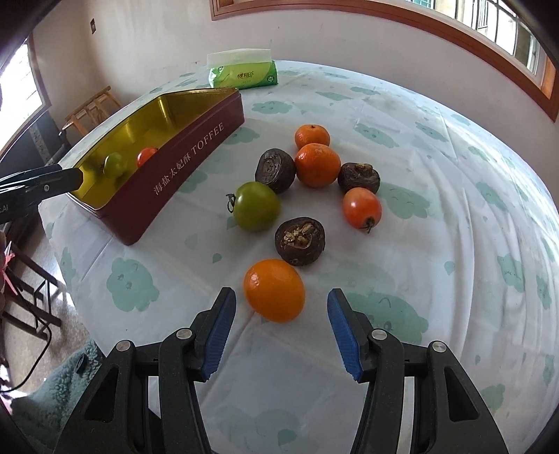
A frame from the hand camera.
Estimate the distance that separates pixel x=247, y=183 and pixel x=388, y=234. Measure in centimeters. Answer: 12.2
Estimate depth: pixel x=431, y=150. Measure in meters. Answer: 0.235
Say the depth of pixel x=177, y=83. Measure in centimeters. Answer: 47.4
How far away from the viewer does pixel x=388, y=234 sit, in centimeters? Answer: 16.4
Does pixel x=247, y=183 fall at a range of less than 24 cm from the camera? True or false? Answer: True
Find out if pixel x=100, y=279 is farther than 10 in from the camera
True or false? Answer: False
